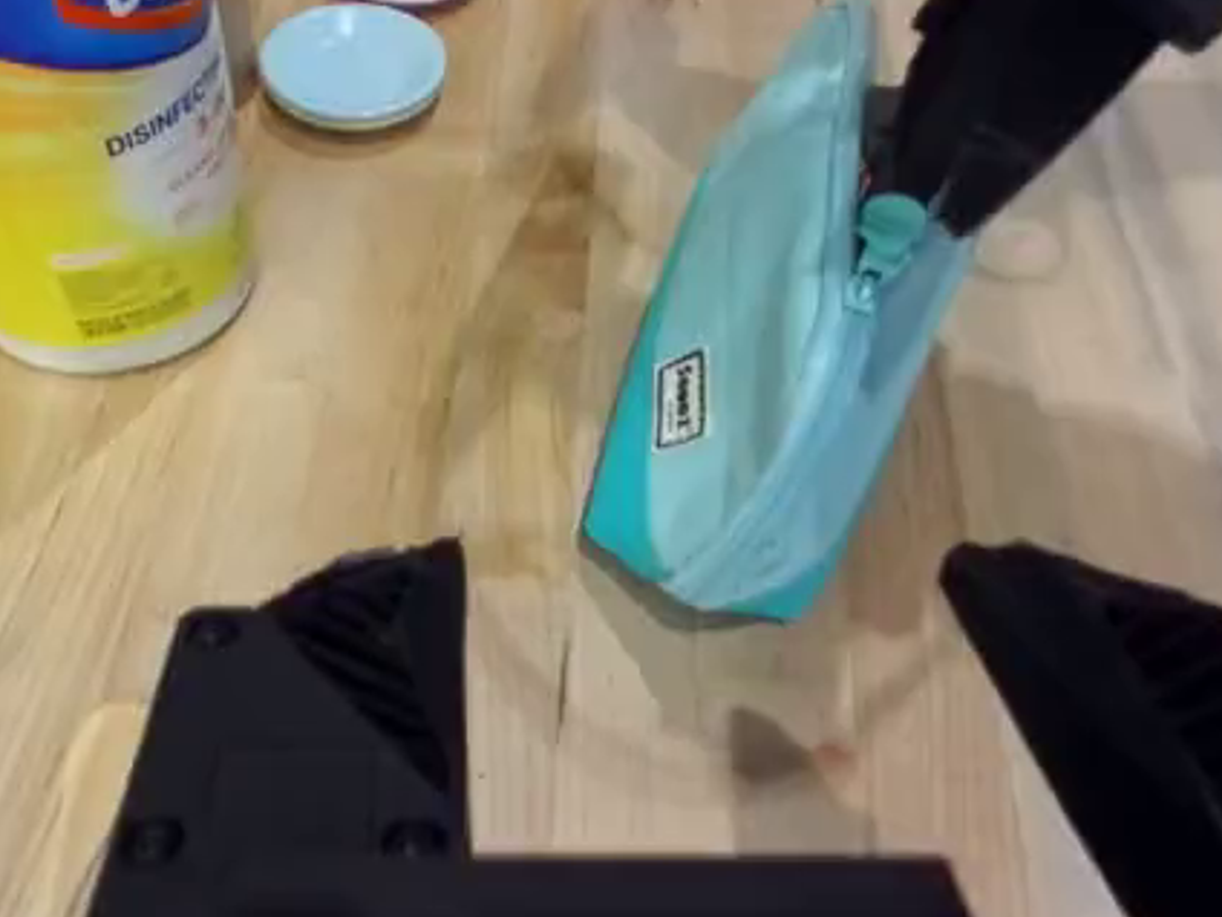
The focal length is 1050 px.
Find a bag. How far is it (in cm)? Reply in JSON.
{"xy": [808, 281], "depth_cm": 29.2}
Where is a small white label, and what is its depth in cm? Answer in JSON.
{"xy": [687, 373], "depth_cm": 33.1}
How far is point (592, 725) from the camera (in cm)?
31.7
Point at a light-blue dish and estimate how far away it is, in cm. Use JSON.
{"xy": [353, 56], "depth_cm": 46.0}
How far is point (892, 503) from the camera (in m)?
0.364
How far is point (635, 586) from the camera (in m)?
0.342
